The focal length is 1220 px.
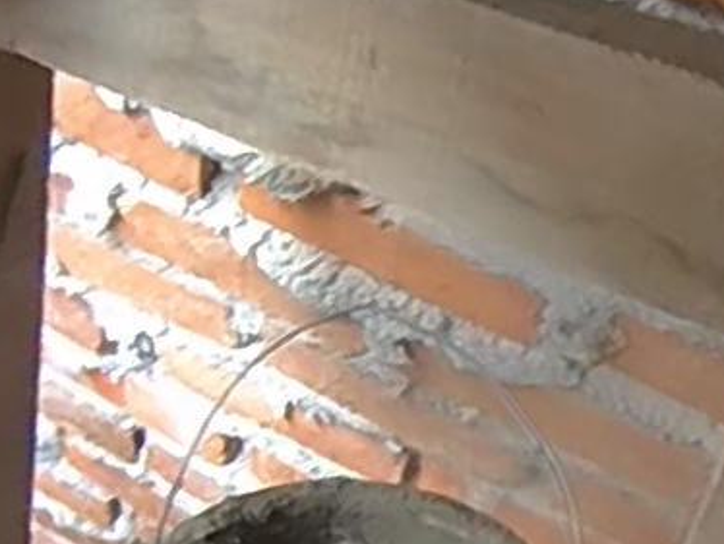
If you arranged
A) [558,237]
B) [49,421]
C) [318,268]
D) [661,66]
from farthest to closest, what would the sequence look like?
[49,421] > [318,268] > [558,237] > [661,66]

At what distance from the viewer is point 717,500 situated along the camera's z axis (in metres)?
0.399

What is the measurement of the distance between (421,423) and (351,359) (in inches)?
2.59

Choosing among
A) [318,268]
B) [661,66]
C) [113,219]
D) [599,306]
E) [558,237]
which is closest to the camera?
[661,66]

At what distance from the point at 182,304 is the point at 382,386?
0.163m

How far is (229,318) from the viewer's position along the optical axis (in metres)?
0.842

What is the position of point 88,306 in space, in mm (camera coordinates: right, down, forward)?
(-204, 26, 913)

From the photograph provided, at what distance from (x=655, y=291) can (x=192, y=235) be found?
0.506 m

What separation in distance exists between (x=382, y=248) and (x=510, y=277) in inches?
3.15

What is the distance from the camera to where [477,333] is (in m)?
0.709

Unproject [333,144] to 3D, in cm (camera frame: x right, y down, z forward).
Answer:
(-0.8, -3.8, 36.3)

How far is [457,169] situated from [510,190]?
0.64 inches

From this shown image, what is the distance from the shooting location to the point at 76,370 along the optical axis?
0.968m

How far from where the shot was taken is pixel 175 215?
79.6 cm

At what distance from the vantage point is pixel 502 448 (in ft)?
2.557

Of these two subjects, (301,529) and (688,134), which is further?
(301,529)

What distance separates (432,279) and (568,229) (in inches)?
14.30

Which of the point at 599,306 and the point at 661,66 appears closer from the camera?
the point at 661,66

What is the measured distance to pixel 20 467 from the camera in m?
0.641

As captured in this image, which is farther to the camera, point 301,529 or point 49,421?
point 49,421

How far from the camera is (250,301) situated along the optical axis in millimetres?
812

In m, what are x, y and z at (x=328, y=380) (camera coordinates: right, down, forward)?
(-0.023, 0.073, 0.826)

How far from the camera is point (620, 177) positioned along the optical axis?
32.5cm
